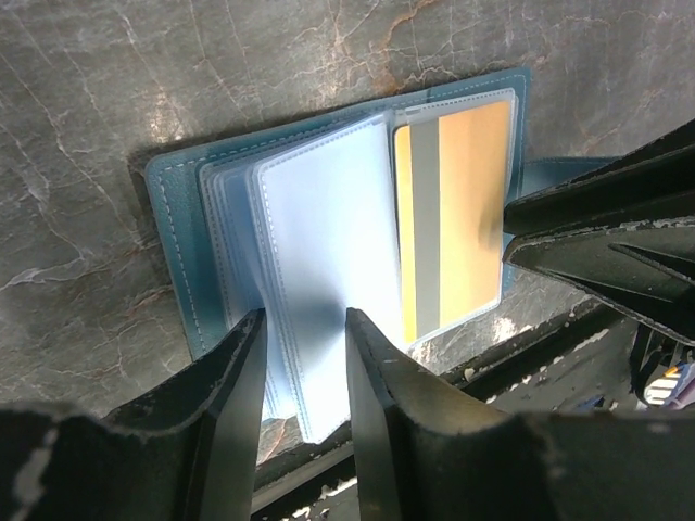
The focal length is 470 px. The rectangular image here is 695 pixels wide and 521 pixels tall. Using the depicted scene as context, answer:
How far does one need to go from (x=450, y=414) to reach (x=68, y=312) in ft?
0.331

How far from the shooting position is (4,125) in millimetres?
98

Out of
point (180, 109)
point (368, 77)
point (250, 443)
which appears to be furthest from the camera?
point (368, 77)

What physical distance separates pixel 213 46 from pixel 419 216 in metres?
0.088

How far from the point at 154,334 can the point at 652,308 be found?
7.09 inches

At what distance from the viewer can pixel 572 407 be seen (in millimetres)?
349

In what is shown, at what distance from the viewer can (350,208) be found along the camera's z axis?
0.145 m

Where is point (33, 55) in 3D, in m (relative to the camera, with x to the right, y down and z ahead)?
(-0.069, -0.045, 0.098)

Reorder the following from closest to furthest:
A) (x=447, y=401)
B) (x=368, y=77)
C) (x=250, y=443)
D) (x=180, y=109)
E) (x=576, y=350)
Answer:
(x=447, y=401) < (x=250, y=443) < (x=180, y=109) < (x=368, y=77) < (x=576, y=350)

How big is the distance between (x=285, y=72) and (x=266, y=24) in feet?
0.044

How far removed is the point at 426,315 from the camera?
19.0 cm

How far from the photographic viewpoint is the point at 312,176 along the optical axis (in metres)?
0.132

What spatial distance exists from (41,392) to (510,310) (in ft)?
0.709

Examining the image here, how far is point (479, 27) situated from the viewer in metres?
0.177

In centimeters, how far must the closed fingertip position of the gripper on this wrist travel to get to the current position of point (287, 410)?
3.1

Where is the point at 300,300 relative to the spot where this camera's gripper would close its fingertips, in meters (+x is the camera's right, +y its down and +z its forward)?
(-0.001, -0.007, -0.009)

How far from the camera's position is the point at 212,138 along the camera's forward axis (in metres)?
0.128

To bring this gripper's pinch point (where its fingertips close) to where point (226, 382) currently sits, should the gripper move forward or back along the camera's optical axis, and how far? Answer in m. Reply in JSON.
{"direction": "back", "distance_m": 0.062}

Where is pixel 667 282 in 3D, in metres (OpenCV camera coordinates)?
(0.118, 0.008, 0.183)

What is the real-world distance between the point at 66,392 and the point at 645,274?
199 mm

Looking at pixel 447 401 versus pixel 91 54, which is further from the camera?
pixel 91 54

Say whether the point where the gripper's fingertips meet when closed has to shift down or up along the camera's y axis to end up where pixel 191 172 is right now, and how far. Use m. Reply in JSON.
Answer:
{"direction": "up", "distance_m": 0.043}

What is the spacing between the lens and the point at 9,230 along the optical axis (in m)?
0.104

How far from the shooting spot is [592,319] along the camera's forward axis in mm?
340

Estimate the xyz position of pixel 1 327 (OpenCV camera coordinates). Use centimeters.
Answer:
(-8.6, 1.7, 11.0)

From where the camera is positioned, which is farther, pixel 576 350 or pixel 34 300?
pixel 576 350
